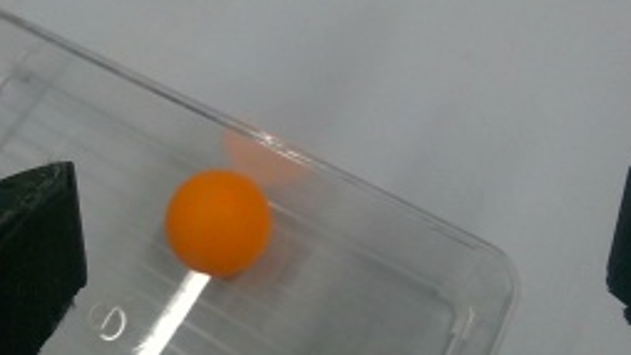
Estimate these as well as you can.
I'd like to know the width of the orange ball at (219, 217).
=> approximately 3.8 centimetres
